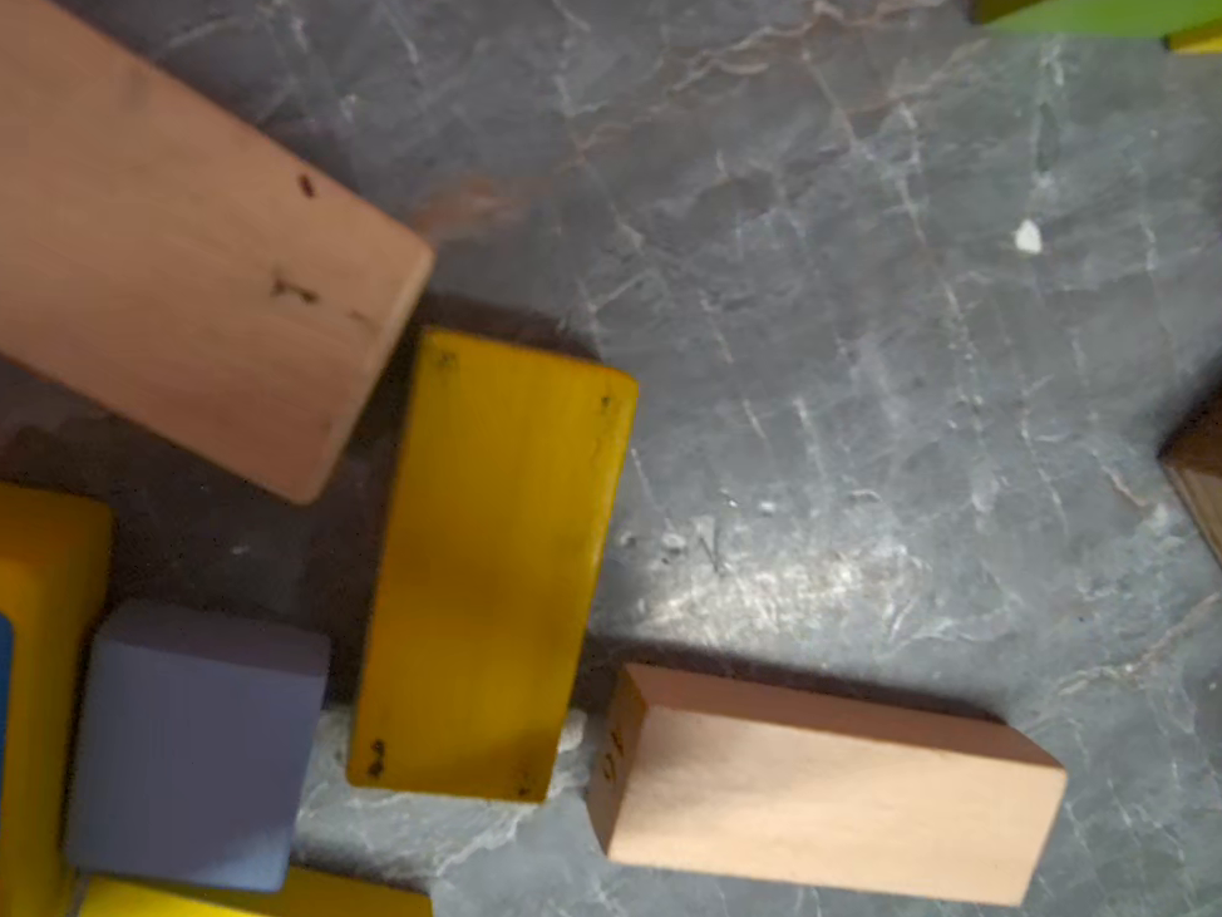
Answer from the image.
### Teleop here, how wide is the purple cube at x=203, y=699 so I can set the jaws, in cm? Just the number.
2.8

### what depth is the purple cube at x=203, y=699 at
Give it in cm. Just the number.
10.8

